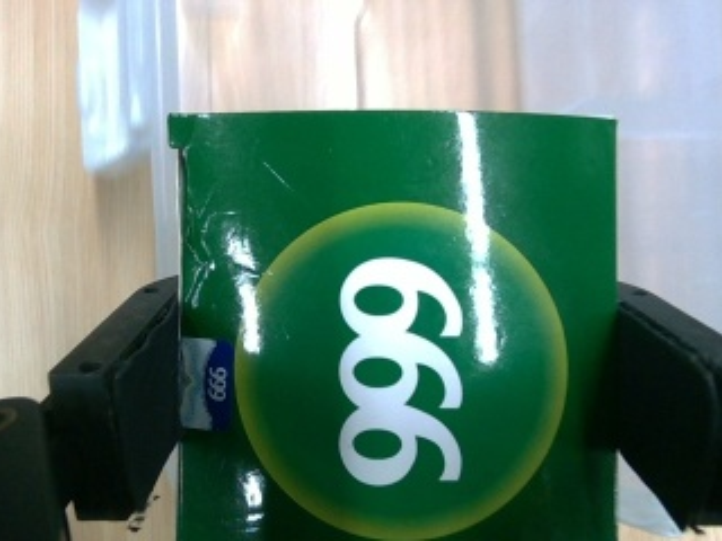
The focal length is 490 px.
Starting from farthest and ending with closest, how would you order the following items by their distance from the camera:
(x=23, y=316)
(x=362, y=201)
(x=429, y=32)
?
(x=429, y=32) → (x=23, y=316) → (x=362, y=201)

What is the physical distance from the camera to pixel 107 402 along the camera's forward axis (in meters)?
0.062

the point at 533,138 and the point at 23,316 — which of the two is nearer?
the point at 533,138

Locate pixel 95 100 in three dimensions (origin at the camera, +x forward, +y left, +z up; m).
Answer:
(0.180, 0.100, 0.064)

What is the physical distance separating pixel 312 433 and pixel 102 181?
205mm

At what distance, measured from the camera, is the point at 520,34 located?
0.274 m

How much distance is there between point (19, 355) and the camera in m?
0.222

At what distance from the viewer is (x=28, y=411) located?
6.1 cm

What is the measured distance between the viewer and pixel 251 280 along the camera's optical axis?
7.7cm

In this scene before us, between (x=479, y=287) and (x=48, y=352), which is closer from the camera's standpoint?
(x=479, y=287)

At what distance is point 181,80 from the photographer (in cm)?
23.9

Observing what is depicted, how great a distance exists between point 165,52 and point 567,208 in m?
0.228

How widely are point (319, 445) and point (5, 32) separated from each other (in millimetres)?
260

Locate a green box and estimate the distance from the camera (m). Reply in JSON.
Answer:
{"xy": [395, 327], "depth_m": 0.077}

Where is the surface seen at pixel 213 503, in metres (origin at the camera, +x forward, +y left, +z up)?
(0.081, 0.025, -0.039)

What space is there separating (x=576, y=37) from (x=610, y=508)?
273 mm

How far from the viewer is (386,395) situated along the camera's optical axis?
77mm

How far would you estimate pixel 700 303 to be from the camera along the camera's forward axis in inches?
11.44
